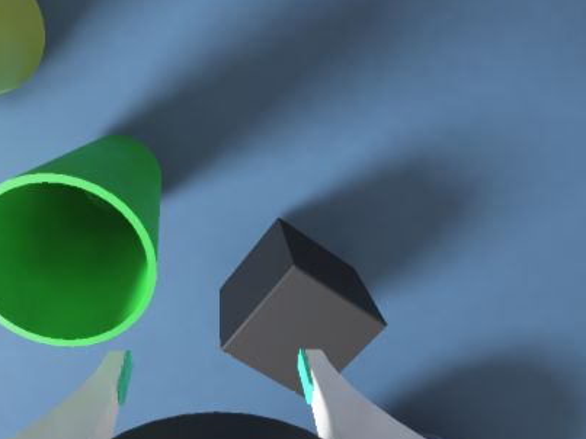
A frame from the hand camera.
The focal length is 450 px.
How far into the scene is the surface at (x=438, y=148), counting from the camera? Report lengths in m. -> The surface at (x=438, y=148) sits about 0.280 metres away.
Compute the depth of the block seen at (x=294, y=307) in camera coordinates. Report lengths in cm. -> It's roughly 23.3 centimetres from the lens.
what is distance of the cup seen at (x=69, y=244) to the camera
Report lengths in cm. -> The cup seen at (x=69, y=244) sits about 21.4 centimetres away.
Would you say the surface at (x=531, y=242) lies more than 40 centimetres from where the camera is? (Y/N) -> N
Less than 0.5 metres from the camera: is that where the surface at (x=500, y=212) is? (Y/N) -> Y
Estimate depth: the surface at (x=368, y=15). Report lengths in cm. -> It's roughly 24.4 centimetres from the lens.
